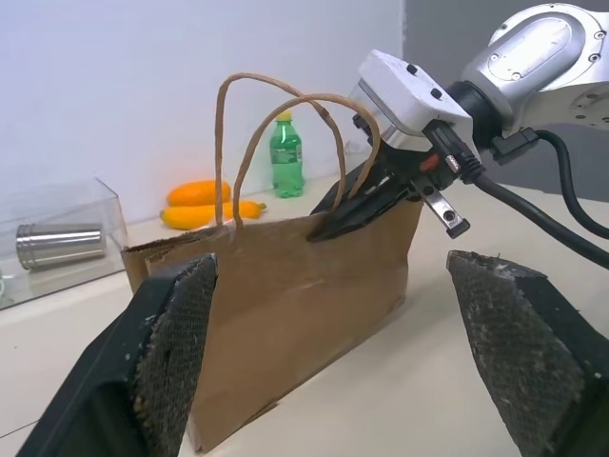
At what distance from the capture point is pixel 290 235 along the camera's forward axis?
236 millimetres

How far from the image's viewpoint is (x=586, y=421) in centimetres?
5.8

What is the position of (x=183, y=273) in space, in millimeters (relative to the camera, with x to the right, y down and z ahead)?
(-26, 9, 81)

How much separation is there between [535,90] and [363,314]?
7.88 inches

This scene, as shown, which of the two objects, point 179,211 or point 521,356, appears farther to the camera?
point 179,211

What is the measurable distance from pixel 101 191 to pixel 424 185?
540 millimetres

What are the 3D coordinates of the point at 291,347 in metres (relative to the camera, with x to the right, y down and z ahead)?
(-0.009, 0.082, 0.263)

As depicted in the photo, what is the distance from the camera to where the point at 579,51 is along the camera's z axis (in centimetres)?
20.6

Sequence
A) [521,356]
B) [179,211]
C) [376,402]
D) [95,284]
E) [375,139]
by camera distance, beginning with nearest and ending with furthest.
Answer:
[521,356] < [375,139] < [376,402] < [95,284] < [179,211]

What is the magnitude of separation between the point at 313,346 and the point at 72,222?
0.393 meters

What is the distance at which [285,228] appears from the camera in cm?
23.1

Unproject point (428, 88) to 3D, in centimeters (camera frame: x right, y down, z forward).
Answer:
(6.5, -7.5, 19.5)

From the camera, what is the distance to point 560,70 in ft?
0.691

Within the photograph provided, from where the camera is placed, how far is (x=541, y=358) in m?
0.064

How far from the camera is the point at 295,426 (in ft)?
0.802

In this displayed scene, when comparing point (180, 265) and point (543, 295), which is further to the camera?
point (180, 265)

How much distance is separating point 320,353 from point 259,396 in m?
0.057

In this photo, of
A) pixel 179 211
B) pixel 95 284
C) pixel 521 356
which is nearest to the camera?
pixel 521 356

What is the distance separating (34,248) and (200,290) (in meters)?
0.487

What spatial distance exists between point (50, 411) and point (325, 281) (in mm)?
223

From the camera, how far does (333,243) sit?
26.5 cm

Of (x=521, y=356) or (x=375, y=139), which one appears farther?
(x=375, y=139)

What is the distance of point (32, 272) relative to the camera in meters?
0.474
